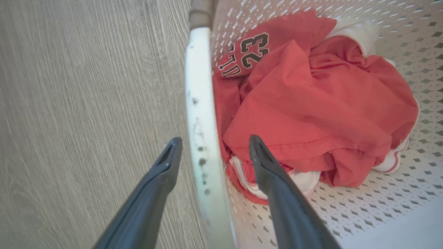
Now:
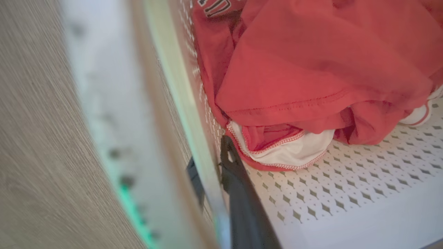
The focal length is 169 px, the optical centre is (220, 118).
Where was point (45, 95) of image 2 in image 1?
[76, 110]
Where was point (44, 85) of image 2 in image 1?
[77, 102]
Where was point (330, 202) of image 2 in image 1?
hidden
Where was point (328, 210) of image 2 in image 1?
hidden
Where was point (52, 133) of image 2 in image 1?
[72, 145]
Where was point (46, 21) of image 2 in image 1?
[94, 53]
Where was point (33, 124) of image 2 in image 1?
[57, 134]
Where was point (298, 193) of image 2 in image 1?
hidden
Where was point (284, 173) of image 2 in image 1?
hidden
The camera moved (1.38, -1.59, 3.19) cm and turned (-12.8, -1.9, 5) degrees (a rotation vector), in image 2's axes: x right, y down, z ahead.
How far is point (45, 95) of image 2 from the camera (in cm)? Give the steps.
In image 1: (76, 110)
Lens distortion: too large to triangulate
Depth: about 17.7 cm
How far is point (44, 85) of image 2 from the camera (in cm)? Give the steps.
In image 1: (77, 102)
Lens distortion: too large to triangulate
Depth: about 17.4 cm
